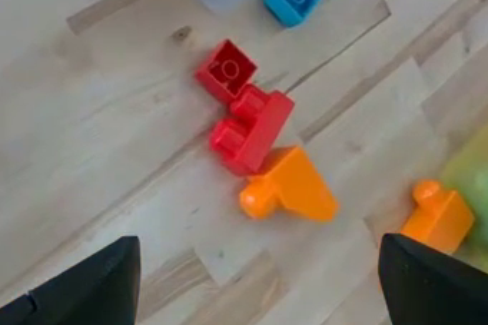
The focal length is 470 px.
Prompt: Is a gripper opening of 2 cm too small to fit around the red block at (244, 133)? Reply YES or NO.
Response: YES.

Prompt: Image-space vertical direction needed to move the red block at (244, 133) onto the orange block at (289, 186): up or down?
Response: Down.

